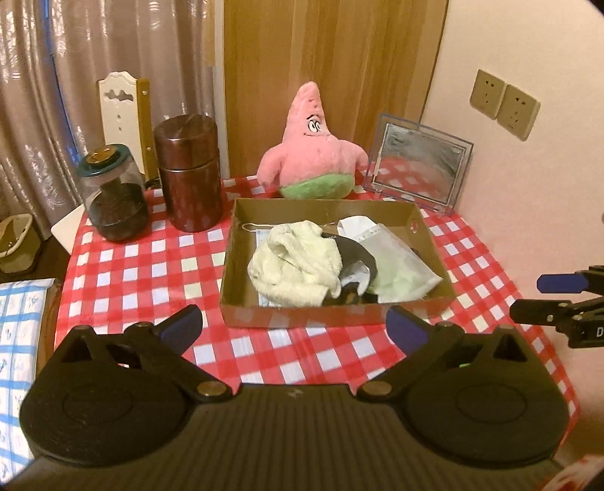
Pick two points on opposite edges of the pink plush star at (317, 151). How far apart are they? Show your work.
Actual size ≈ 16.2 cm
Edges: (284, 133), (356, 172)
Size in the image = √((356 − 284)² + (172 − 133)²) = 82 px
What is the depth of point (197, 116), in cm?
42.9
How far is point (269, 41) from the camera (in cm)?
43.0
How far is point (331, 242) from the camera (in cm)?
40.3
